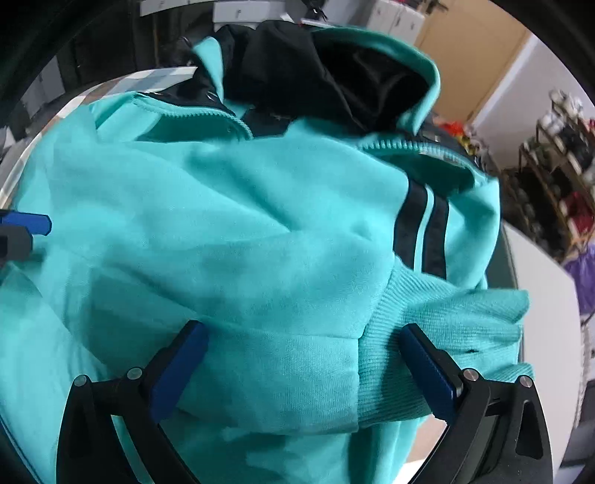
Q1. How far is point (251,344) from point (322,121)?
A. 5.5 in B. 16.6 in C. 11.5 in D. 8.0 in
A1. D. 8.0 in

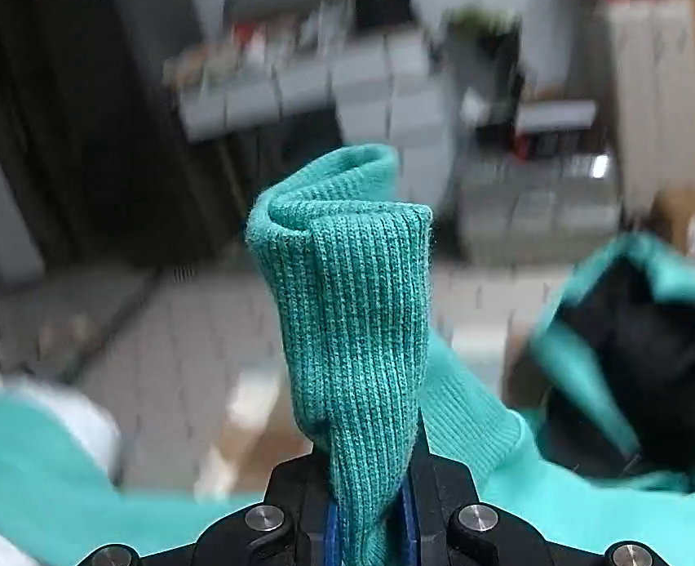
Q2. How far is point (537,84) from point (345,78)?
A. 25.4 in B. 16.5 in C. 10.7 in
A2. A. 25.4 in

